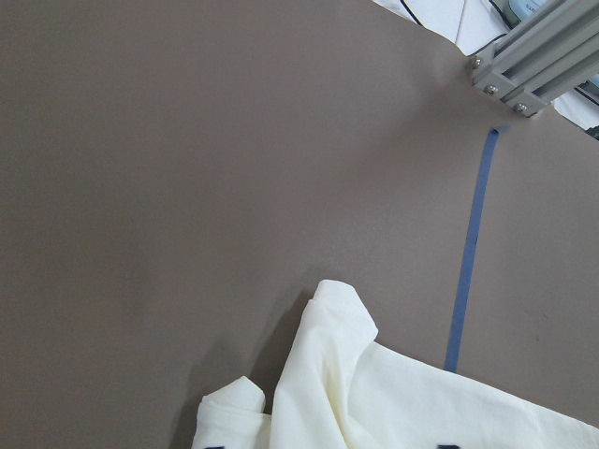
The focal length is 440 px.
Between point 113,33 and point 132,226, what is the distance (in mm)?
126

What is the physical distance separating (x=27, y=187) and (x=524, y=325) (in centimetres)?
34.1

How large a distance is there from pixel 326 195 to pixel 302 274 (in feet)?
0.188

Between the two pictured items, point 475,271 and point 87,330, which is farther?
point 475,271

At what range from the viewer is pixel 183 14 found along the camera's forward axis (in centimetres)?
29.3

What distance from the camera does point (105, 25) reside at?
27.1 centimetres

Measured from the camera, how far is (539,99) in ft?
1.198

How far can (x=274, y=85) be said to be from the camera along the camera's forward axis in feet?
0.995

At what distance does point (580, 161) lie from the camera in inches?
15.82

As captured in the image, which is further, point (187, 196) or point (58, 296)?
point (187, 196)

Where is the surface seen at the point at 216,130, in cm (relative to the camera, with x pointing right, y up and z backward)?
(-5.3, 6.2, -27.8)

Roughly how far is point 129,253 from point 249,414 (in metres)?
0.109

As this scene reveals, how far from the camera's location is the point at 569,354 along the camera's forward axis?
1.097ft

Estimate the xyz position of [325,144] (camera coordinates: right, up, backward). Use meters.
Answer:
(0.018, 0.058, -0.305)

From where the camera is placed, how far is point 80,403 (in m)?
0.213

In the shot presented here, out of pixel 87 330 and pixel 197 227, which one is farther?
pixel 197 227

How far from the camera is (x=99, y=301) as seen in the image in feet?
0.748

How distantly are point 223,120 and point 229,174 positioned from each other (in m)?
0.038

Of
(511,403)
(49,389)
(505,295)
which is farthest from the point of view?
(505,295)

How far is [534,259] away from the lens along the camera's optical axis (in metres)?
0.348

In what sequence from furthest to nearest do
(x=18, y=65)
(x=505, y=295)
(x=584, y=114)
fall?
(x=584, y=114) > (x=505, y=295) > (x=18, y=65)

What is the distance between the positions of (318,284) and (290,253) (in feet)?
0.086

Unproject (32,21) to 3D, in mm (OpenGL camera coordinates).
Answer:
(-158, 122, -255)
